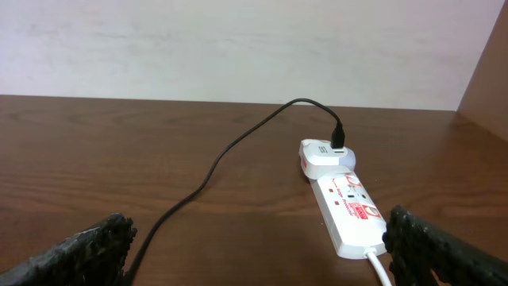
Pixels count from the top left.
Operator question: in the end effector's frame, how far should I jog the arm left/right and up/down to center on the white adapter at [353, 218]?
Right 11.4 cm, down 12.9 cm.

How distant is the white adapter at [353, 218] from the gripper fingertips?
Roughly 23.3 cm.

